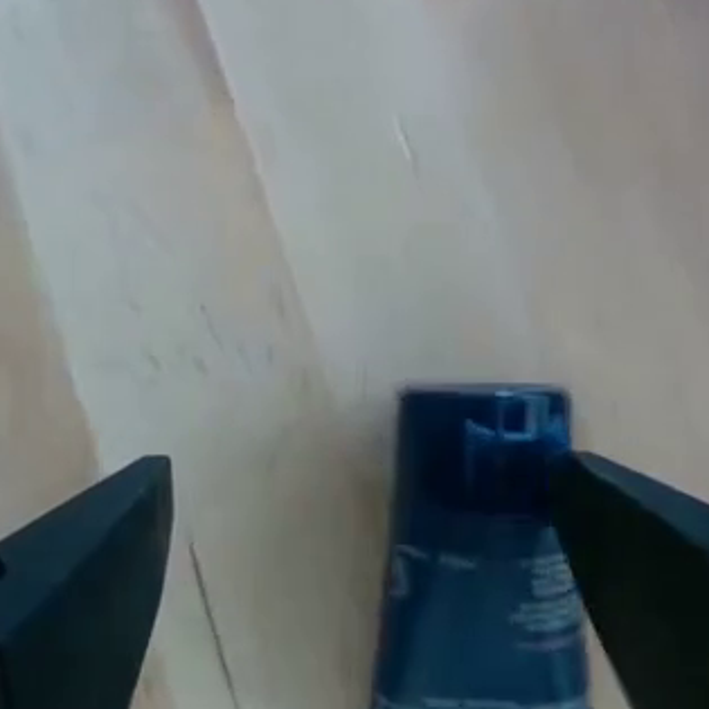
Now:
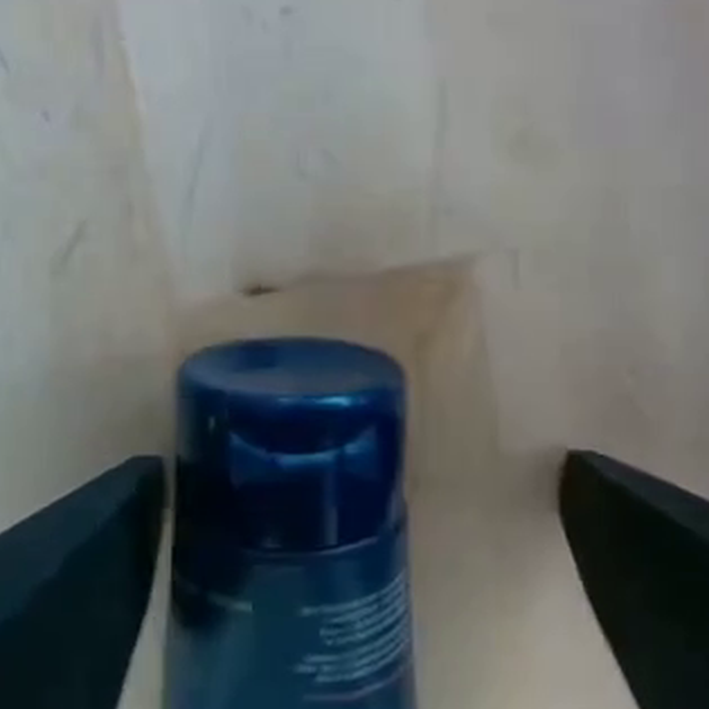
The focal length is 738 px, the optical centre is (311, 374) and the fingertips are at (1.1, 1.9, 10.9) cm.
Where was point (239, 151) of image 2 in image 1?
[394, 359]
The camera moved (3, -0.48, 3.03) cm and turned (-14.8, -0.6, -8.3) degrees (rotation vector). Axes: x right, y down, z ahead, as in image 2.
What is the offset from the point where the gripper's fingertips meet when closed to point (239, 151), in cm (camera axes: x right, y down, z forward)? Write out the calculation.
In image 1: (394, 359)
Lens distortion: small
With the camera's turn undone = (394, 359) rotated by (14.8, 0.6, 8.3) degrees = (421, 177)
Parallax in x = 421 - 239 = 182 px
Pixels from centre = 421 - 311 = 110 px
Depth = (focal length × move right - pixels from centre × move ahead) / parallax = (738 × 3 - 110 × 3.03) / 182 = (2214 - 333.3) / 182 = 1880.7 / 182 = 10.3 cm
Right of the camera = (x - centre x) × depth / focal length = (239 - 311) × 10.3 / 738 = -1.0 cm
Down from the camera = (y - centre y) × depth / focal length = (151 - 374) × 10.3 / 738 = -3.1 cm
From the fingertips = (right, down, depth) - fingertips = (-1.0, -3.1, 10.3) - (1.1, 1.9, 10.9) = (-2.1, -5.0, -0.6) cm
Would the fingertips close on that exact spot? no
